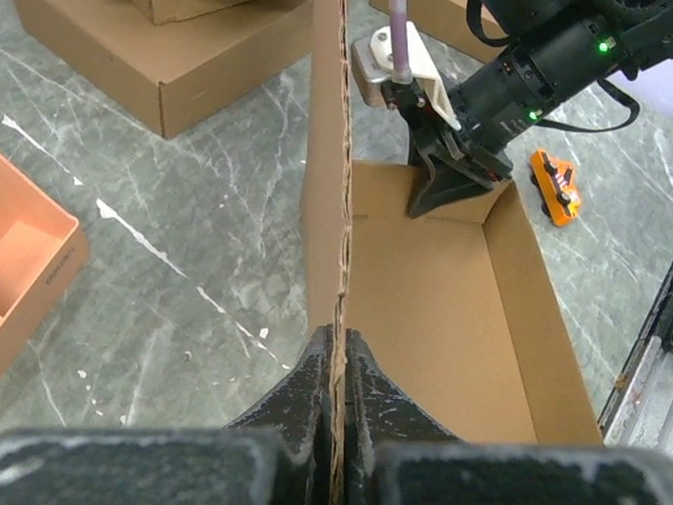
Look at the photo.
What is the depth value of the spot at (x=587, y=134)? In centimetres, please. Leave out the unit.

61.2

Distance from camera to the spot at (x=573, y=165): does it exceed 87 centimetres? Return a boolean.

False

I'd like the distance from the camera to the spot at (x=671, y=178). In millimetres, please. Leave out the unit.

607

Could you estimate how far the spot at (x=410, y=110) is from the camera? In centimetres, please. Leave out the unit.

38.1

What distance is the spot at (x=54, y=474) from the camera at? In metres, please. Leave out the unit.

0.035

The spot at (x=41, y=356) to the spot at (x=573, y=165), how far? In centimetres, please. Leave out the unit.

53.0

